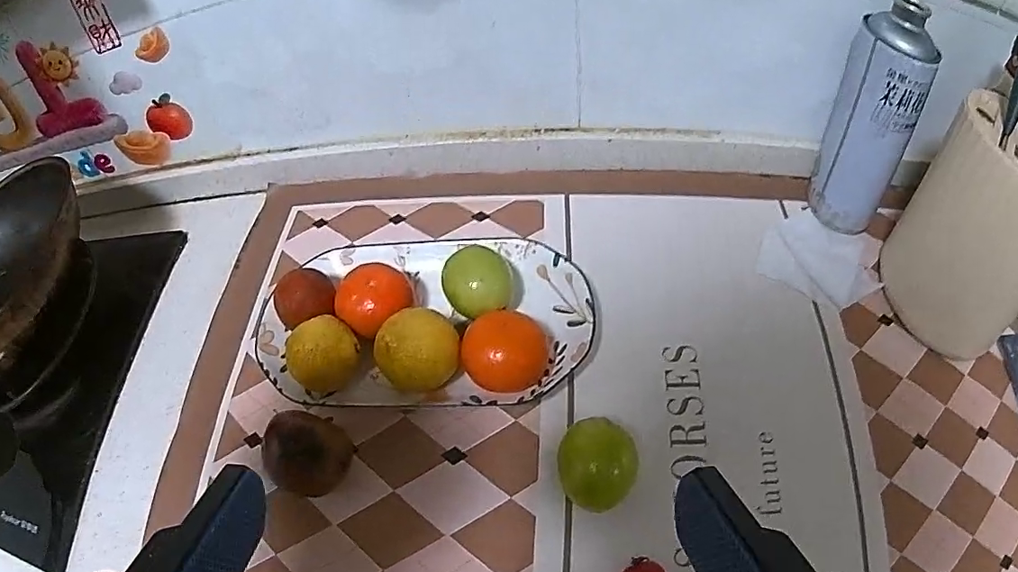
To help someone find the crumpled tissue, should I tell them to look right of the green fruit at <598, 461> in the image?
yes
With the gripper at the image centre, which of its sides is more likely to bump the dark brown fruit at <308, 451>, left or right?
left
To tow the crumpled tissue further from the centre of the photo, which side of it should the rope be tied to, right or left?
right
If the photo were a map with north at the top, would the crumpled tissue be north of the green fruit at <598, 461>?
yes
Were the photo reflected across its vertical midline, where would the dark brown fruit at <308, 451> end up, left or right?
right
